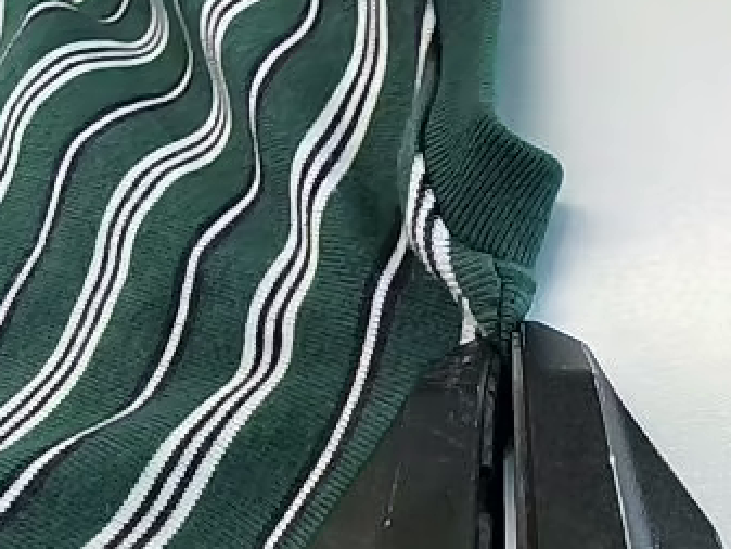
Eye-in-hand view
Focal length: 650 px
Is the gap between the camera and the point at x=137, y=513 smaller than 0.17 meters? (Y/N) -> Y
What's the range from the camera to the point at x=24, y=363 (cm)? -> Approx. 17.3 centimeters
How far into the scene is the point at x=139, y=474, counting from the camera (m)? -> Approx. 0.130 meters
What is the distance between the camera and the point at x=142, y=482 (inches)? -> Approx. 5.1 inches
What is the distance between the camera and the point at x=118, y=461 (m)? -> Approx. 0.134 meters
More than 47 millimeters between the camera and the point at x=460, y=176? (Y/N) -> Y
